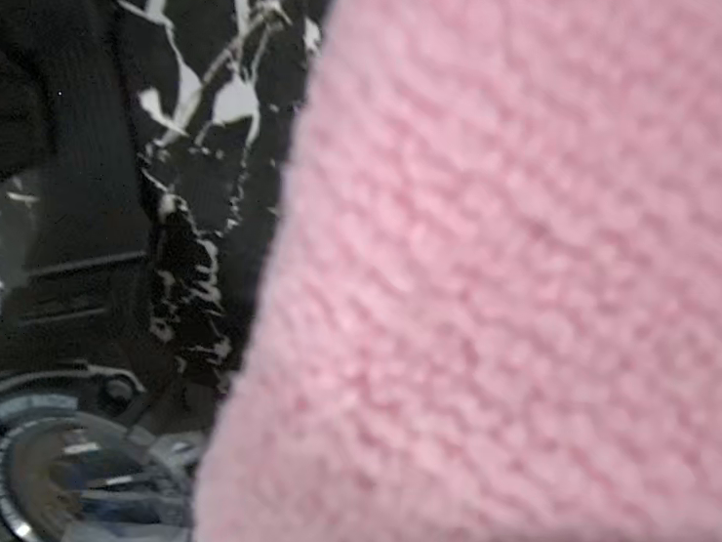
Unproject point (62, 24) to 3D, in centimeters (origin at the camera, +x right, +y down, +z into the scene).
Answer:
(-5.3, -4.1, 14.5)

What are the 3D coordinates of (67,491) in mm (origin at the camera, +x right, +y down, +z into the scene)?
(-54, 40, 135)

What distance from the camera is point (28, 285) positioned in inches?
5.70

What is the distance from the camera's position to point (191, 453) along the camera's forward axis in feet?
0.42

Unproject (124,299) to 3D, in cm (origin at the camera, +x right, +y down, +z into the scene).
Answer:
(-4.2, 0.6, 13.6)

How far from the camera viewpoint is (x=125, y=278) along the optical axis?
5.49 inches

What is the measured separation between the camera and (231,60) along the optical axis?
0.14 meters

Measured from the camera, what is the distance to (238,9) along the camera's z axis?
0.14 metres

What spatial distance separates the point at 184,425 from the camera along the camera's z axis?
12.8cm

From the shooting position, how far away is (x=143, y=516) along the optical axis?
0.440ft

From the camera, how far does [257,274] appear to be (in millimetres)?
142

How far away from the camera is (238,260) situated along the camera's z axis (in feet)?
0.47
